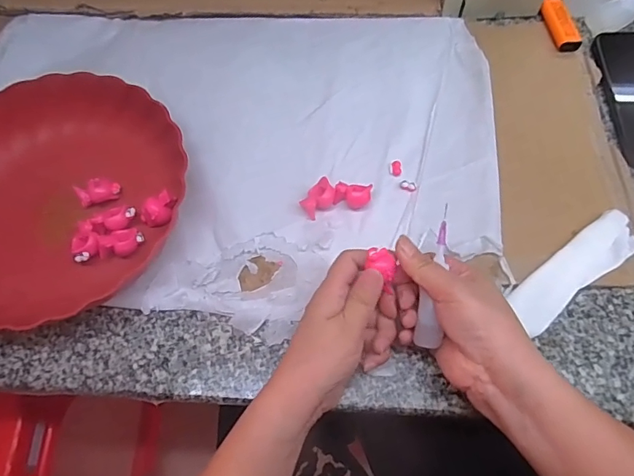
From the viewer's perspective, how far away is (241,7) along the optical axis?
522mm

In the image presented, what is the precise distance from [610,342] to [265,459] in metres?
0.289

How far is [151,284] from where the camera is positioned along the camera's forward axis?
1.312 ft

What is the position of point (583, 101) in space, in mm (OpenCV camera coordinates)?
(271, -138, 472)

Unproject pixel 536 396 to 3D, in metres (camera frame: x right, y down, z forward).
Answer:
(0.140, 0.101, 0.295)

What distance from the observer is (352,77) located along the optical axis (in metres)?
0.481

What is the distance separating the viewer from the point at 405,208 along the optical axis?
41.9 centimetres

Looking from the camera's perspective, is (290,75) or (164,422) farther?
(164,422)

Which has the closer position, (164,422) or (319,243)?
(319,243)

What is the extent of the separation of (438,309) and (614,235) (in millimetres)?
191

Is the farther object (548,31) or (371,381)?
(548,31)

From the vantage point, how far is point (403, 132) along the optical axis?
1.477ft

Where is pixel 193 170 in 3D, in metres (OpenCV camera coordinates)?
(-0.115, -0.063, 0.435)

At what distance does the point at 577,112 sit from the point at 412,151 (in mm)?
175

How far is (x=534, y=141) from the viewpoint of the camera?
1.435ft

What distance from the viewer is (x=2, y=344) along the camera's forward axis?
0.393m

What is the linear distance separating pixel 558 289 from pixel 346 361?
0.199 metres

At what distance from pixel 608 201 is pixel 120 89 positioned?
0.464 metres

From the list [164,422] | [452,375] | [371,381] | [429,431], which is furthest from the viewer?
[164,422]

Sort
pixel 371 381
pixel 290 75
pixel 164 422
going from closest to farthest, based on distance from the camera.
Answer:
1. pixel 371 381
2. pixel 290 75
3. pixel 164 422

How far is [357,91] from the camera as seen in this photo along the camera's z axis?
1.555ft

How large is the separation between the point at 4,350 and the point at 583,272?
19.36 inches

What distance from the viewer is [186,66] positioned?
48.5 cm
